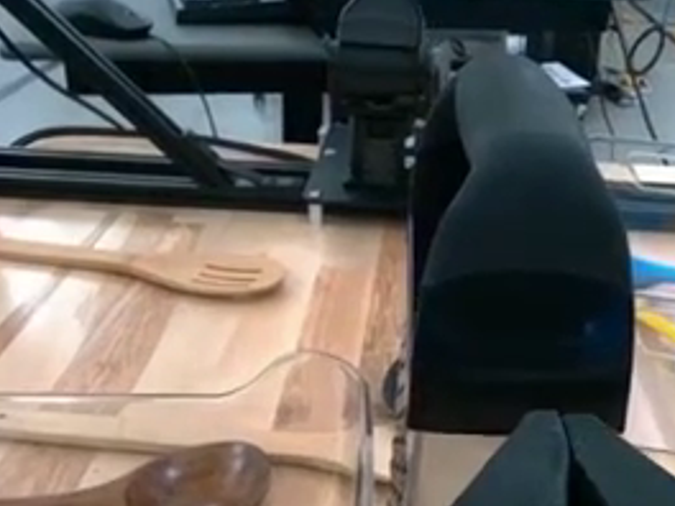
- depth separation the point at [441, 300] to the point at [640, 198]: 53.6 centimeters
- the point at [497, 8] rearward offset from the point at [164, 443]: 60.7 centimeters
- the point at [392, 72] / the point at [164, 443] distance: 35.8 centimeters
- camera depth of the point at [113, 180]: 77.1 centimeters
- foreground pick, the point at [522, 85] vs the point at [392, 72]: the point at [522, 85]
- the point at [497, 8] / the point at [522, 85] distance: 90.9 centimeters
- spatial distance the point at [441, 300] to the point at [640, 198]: 59.5 centimeters
